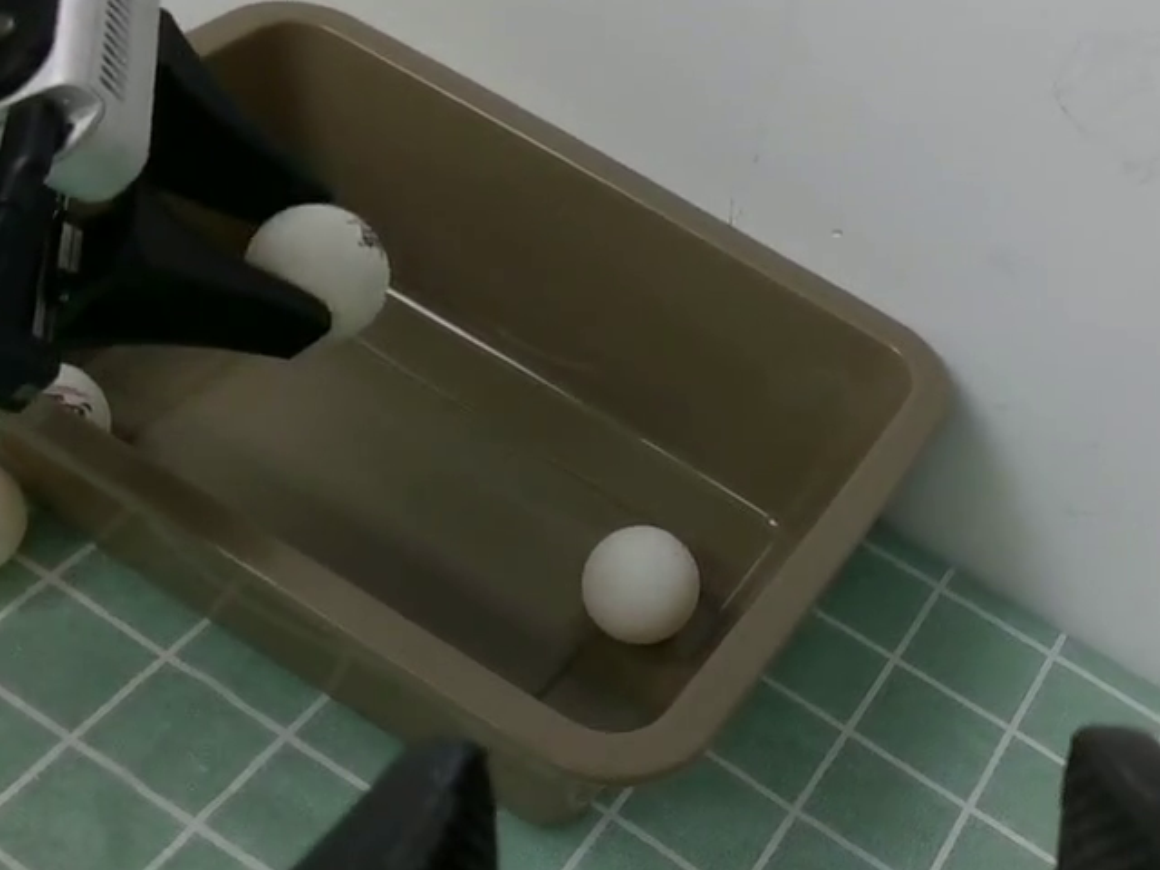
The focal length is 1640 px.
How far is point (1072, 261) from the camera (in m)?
0.546
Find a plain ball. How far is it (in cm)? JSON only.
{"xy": [640, 577], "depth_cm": 55.8}
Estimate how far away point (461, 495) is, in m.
0.608
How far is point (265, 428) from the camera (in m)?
0.608
